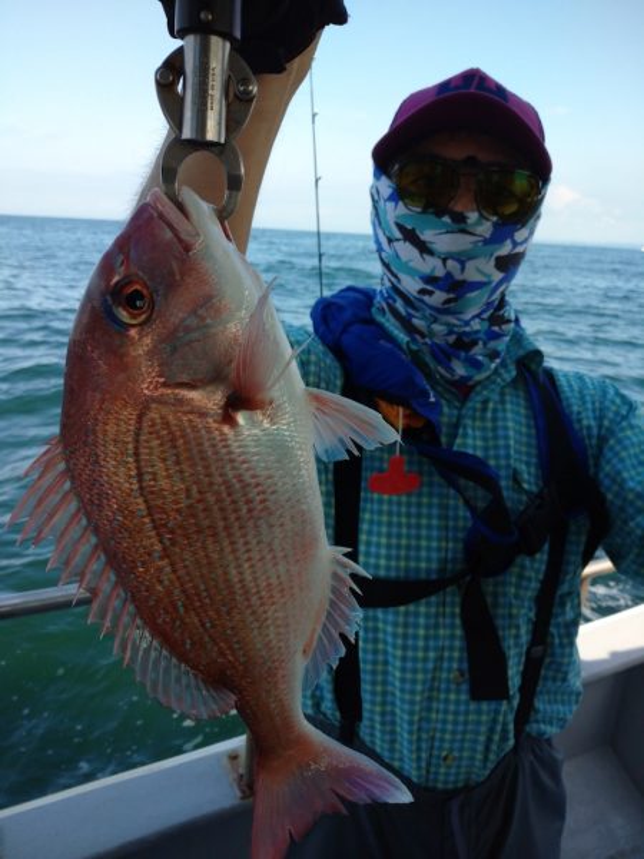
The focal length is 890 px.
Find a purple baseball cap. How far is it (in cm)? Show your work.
Pixel: (467, 115)
Endpoints: (394, 116), (540, 120)
Span in the image = sqrt((540 - 394)**2 + (120 - 116)**2) = 146 px
True span ~ 13.9 cm
Depth = focal length * true span / span in the image = 890 * 13.9 / 146 = 84.7 cm
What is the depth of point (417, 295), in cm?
89.9
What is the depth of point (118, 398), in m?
0.592
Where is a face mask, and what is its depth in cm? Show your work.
Pixel: (448, 282)
Endpoints: (377, 168), (491, 371)
Span in the image = sqrt((491 - 377)**2 + (371 - 168)**2) = 233 px
True span ~ 23.5 cm
Depth = focal length * true span / span in the image = 890 * 23.5 / 233 = 89.8 cm
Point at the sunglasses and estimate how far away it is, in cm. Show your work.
Pixel: (487, 186)
Endpoints: (389, 173), (543, 198)
Span in the image = sqrt((543 - 389)**2 + (198 - 173)**2) = 156 px
True span ~ 15.0 cm
Depth = focal length * true span / span in the image = 890 * 15.0 / 156 = 85.6 cm
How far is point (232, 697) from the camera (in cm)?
63.4
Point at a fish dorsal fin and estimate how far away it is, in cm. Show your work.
Pixel: (108, 590)
Endpoints: (27, 470), (196, 716)
Span in the image = sqrt((196 - 27)**2 + (716 - 470)**2) = 298 px
True span ~ 20.5 cm
Depth = focal length * true span / span in the image = 890 * 20.5 / 298 = 61.2 cm
